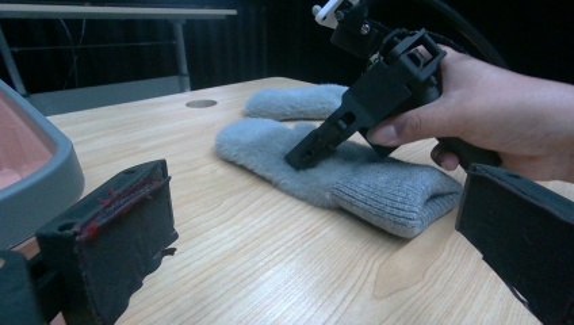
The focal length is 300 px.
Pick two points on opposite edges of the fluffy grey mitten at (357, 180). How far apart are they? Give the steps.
Real size ≈ 21.1 cm
Opposite edges: (221, 132), (445, 212)
Size in the image = √((445 − 221)² + (212 − 132)²) = 238 px
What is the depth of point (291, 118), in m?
0.406
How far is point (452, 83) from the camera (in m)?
0.188
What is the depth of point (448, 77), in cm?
19.1
